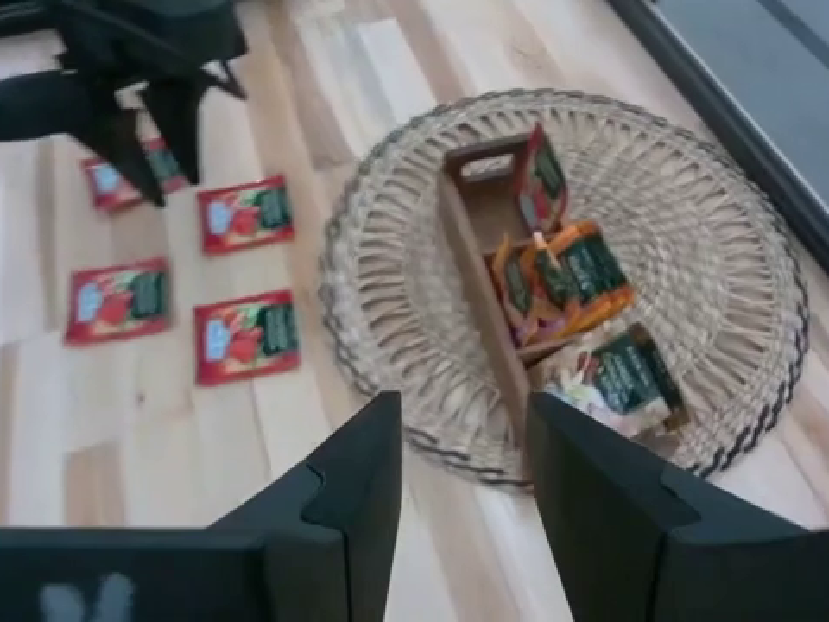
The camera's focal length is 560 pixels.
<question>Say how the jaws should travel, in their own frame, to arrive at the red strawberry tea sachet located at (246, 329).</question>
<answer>left by 13.3 centimetres; down by 10.0 centimetres; forward by 28.8 centimetres</answer>
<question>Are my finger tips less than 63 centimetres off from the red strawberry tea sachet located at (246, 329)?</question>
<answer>yes</answer>
